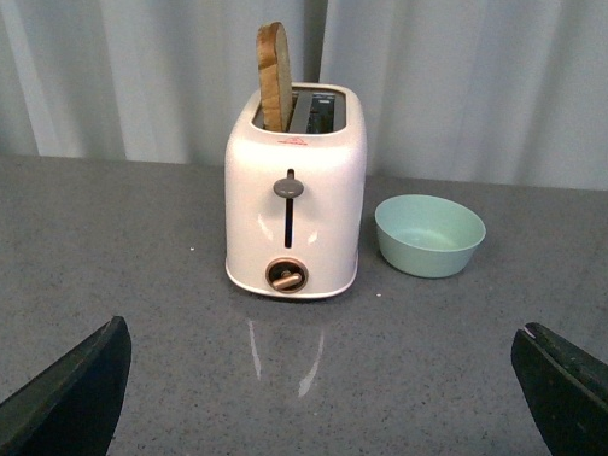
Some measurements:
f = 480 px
The cream toaster — how far ahead of the fingertips along the approach axis?
Around 27.6 cm forward.
